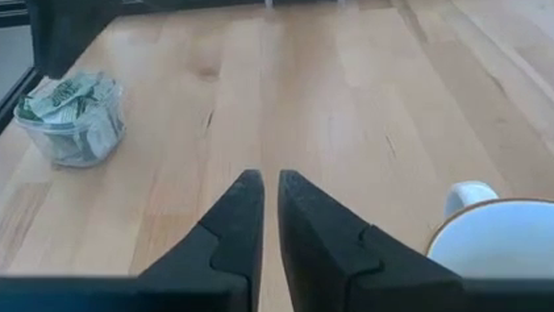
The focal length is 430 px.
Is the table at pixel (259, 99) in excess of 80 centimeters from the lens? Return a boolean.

False

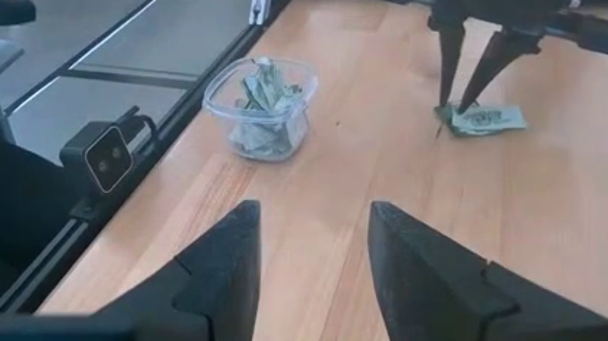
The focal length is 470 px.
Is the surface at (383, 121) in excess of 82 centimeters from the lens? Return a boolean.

False

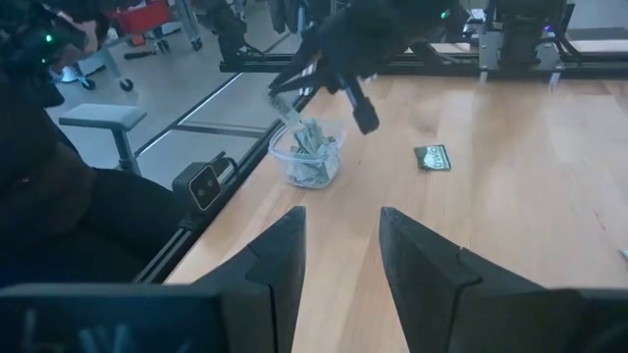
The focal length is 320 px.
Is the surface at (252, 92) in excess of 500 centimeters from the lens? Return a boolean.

False

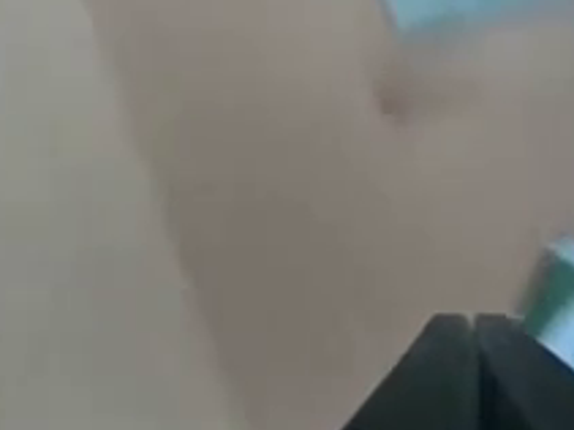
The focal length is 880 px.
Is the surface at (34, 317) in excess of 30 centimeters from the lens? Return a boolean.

False

